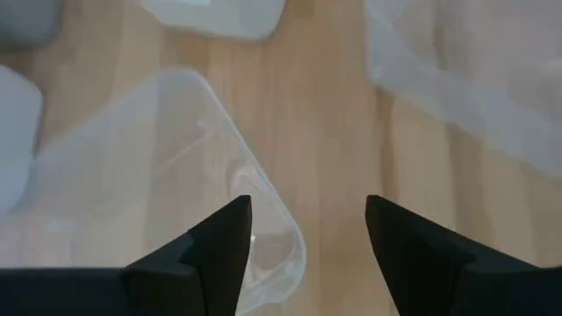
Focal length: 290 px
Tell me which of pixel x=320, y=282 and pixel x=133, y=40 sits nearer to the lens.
pixel x=320, y=282
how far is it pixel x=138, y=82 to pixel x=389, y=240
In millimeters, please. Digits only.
260
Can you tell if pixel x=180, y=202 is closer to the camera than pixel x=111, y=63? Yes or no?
Yes.
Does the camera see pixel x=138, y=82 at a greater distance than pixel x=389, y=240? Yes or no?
Yes.
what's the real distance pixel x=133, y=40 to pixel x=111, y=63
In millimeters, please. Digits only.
31
